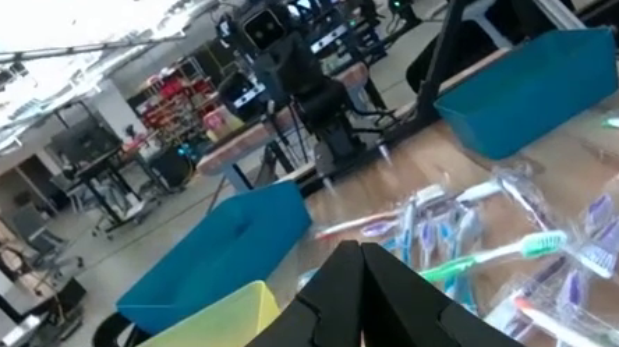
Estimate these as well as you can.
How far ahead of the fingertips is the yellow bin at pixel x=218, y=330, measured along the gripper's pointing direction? Approximately 29.2 centimetres
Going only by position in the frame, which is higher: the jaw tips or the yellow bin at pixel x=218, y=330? The jaw tips
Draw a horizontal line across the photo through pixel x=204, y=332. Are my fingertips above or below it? Above
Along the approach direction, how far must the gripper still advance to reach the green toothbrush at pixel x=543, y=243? Approximately 21.0 centimetres
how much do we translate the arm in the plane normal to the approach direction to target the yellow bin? Left by 12.2 centimetres and down by 24.0 centimetres
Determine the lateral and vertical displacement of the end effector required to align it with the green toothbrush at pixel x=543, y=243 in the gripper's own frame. Right by 15.4 centimetres and down by 9.8 centimetres
